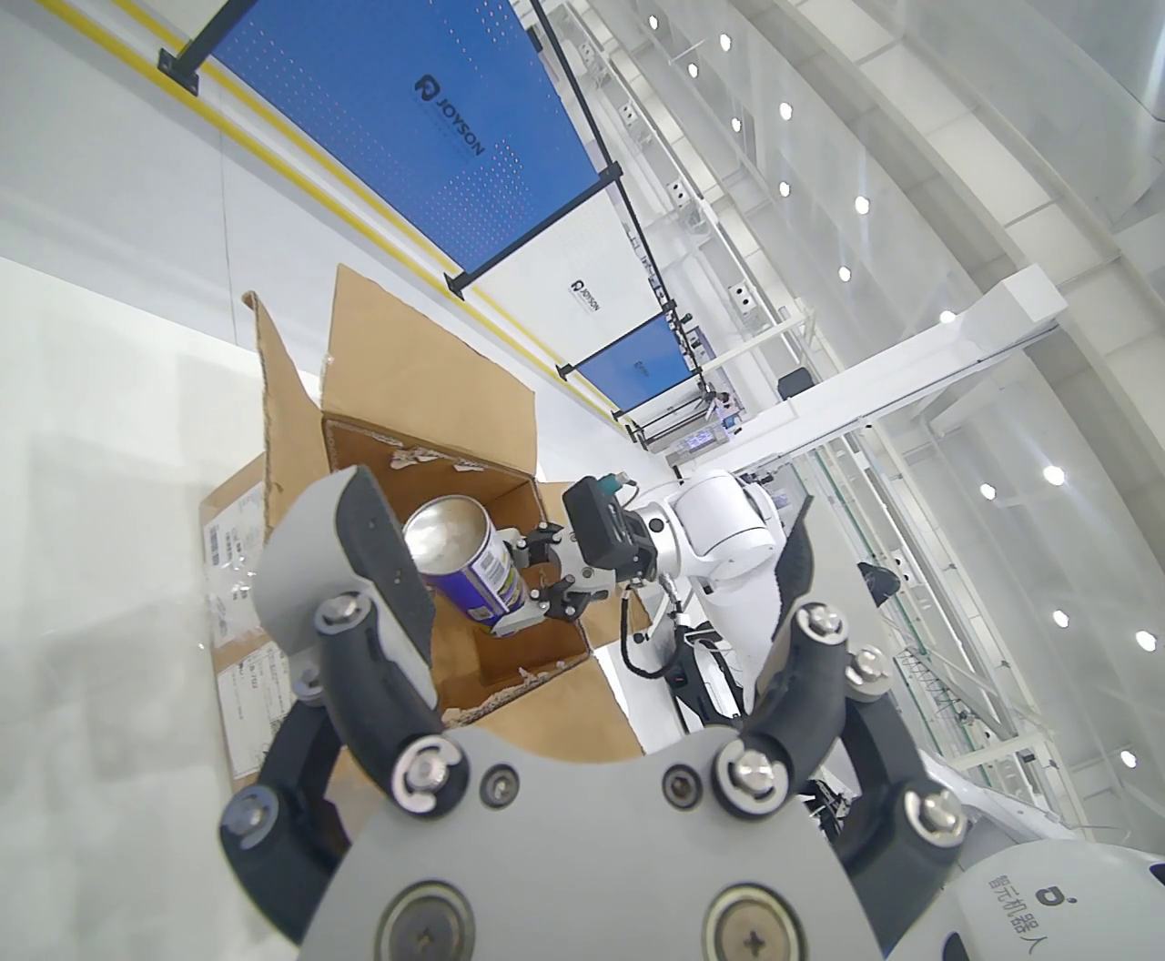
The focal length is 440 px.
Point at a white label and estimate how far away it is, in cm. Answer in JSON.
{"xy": [232, 539], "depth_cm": 32.6}
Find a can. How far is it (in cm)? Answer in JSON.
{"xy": [483, 589], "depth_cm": 34.3}
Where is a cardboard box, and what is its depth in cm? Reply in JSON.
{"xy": [414, 405], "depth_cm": 38.7}
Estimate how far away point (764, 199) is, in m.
7.222
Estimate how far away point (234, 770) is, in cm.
28.7
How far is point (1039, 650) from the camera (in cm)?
595.8
